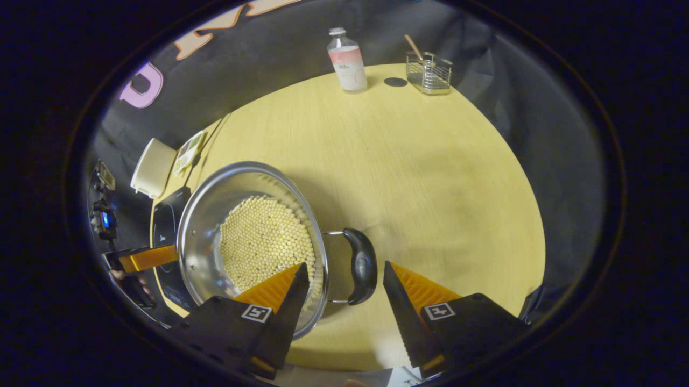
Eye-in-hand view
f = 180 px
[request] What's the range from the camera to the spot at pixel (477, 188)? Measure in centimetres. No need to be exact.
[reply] 20 cm
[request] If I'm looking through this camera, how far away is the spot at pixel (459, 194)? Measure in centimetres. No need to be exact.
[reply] 20 cm
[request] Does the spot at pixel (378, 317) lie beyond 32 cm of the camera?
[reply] no
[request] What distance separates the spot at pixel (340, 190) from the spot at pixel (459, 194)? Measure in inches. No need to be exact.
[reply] 7 in
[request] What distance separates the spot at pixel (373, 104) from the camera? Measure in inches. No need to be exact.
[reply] 12 in
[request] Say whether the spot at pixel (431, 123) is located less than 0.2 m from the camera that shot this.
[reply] no
